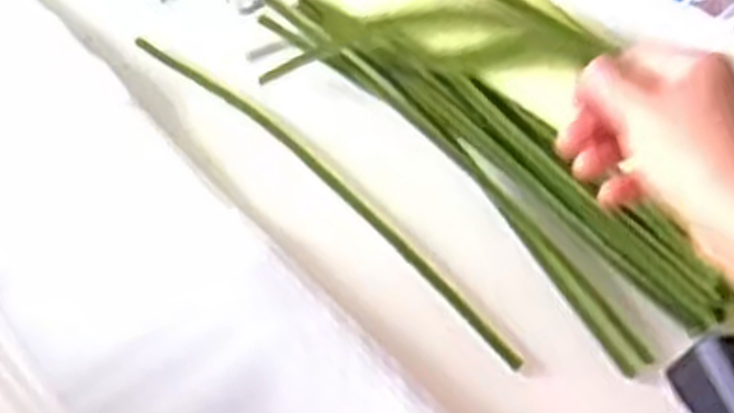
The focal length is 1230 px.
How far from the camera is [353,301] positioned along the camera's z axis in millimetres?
577

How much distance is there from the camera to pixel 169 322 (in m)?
0.572

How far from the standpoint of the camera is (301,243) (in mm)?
607

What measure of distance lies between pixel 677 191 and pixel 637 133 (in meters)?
0.031

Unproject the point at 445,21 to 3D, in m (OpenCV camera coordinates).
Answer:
(0.039, -0.090, 0.606)

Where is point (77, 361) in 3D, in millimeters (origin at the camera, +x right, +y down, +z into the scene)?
(-130, 70, 563)

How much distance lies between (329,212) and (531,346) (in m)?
0.125

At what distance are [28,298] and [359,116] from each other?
191 mm

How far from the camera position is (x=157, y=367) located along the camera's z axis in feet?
1.820

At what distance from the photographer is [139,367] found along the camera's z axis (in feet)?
1.824

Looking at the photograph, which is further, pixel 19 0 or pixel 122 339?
pixel 19 0

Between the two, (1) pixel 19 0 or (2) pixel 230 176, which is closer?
(2) pixel 230 176

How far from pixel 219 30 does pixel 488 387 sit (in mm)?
282

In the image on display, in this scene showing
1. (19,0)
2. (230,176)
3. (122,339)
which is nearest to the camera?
(122,339)

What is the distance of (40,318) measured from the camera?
0.581 meters

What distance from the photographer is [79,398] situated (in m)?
0.547

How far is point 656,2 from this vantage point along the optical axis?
2.112 ft

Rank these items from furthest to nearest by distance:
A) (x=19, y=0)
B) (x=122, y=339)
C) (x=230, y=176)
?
(x=19, y=0) > (x=230, y=176) > (x=122, y=339)

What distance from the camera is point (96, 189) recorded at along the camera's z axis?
2.083ft

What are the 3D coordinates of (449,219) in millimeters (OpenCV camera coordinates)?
(42, 7, 617)

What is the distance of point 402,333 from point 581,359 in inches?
3.29

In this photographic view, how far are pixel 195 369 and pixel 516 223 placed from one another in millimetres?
172
